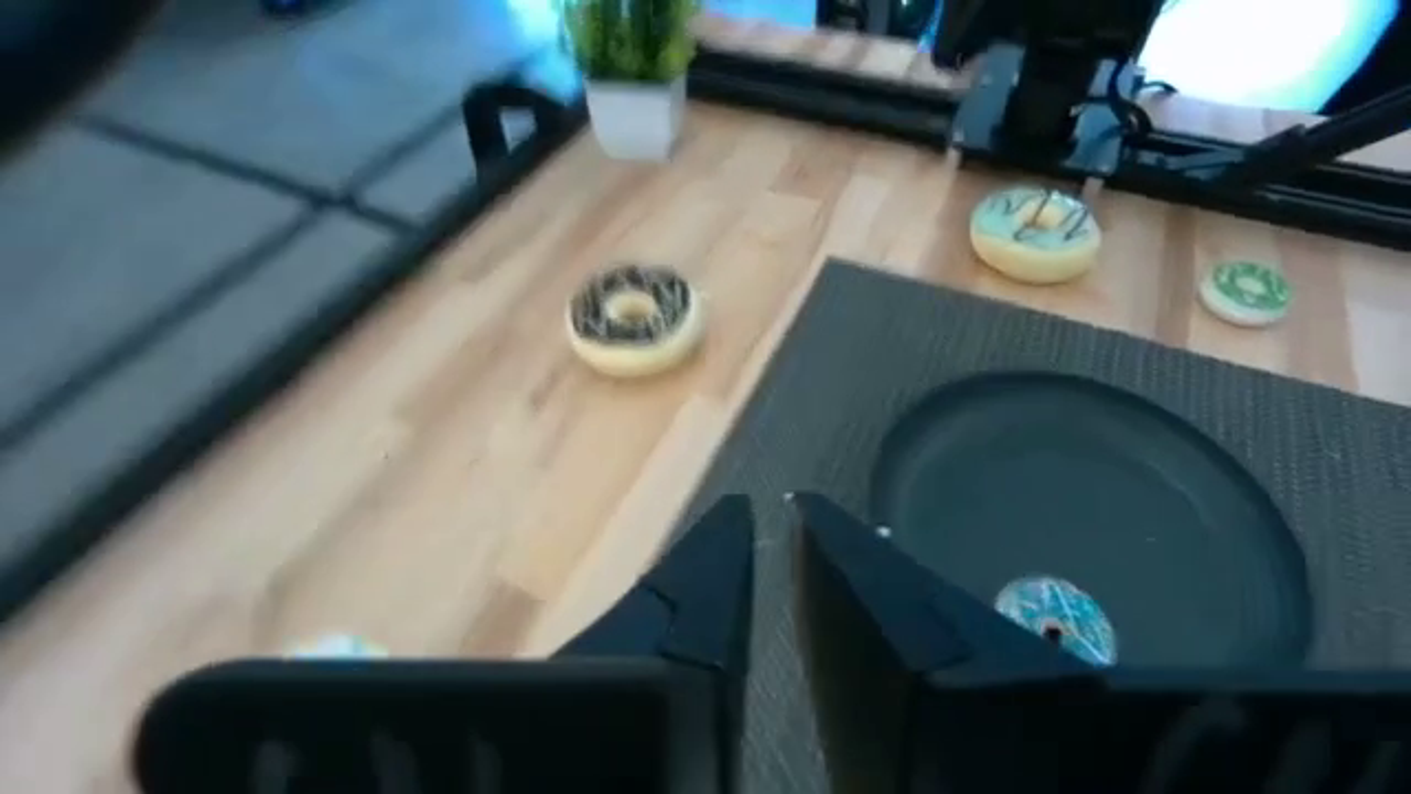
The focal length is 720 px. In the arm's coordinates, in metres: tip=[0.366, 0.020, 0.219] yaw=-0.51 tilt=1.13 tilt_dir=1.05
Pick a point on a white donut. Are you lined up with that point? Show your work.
White donut: at (1037, 234)
Spot straight below the gripper: below the image
Gap right in the image ≈ 0.209 m
Gap up in the image ≈ 0.353 m
Image right, in the arm's axes = (cos(yaw), sin(yaw)) = (cos(-0.51), sin(-0.51)) = (0.873, -0.488)
Image up, in the arm's axes = (-sin(yaw), cos(yaw)) = (0.488, 0.873)
Move = gap right · image right + gap up · image up = 0.209 · (0.873, -0.488) + 0.353 · (0.488, 0.873) = (0.355, 0.206) m
Goal = tip + move = (0.366, 0.020) + (0.355, 0.206) = (0.721, 0.226) m
Distance to move = √(0.355² + 0.206²) = 0.410 m
Lined up (within 0.02 m)? 0.410 ≥ 0.02, so no
